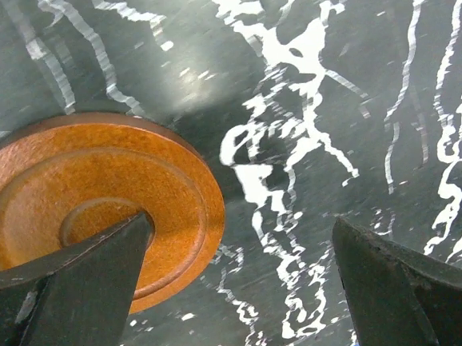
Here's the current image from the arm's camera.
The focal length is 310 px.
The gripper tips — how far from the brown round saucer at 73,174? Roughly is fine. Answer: 7 cm.
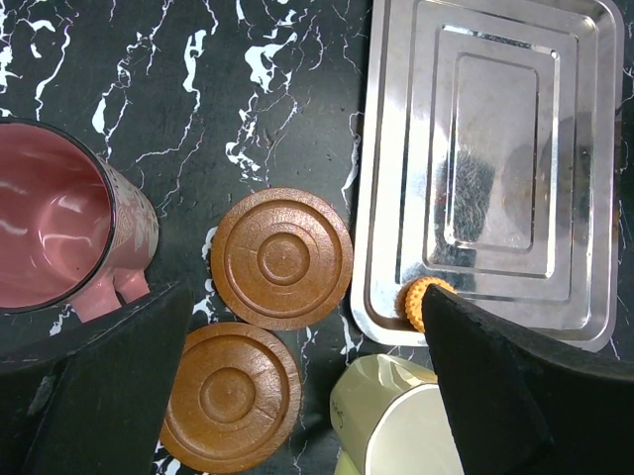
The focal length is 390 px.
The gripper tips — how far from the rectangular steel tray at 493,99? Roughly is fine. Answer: 31 cm.
